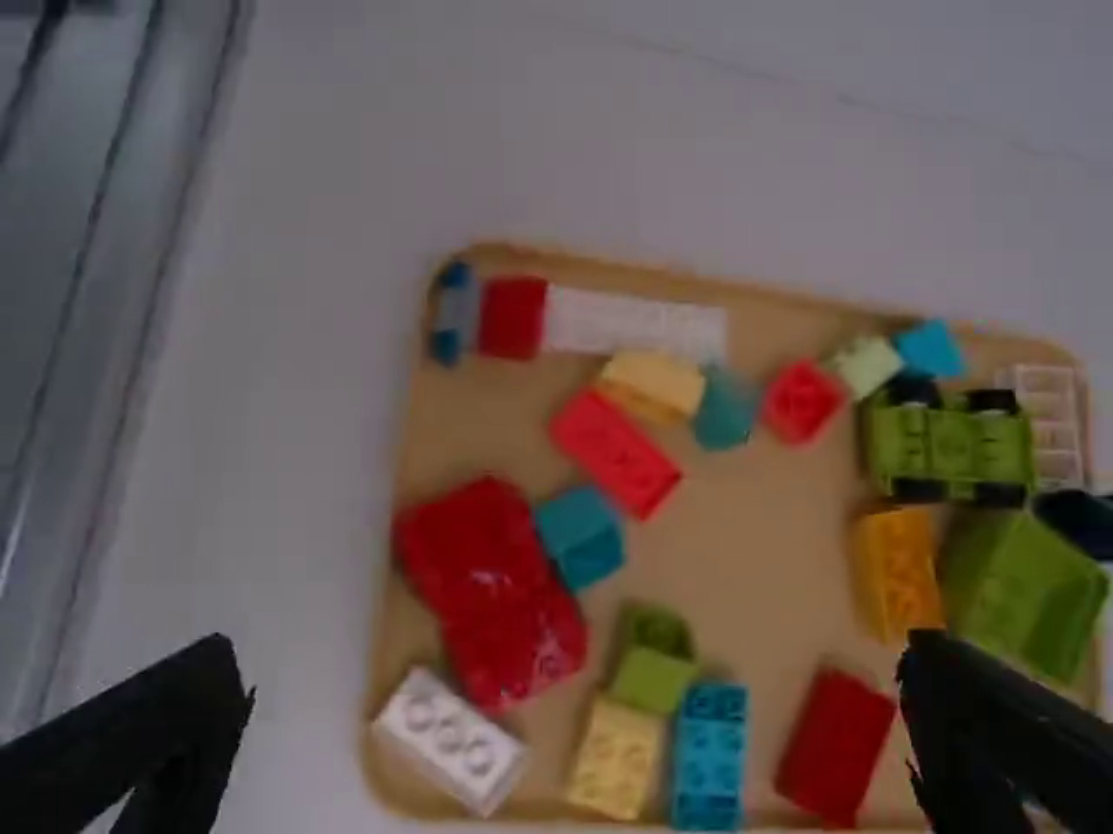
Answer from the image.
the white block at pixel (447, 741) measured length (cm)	7
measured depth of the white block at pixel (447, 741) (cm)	29
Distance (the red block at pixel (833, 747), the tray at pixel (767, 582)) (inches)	3
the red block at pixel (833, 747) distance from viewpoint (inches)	12
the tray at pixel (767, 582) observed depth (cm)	34
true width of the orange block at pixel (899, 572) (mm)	40
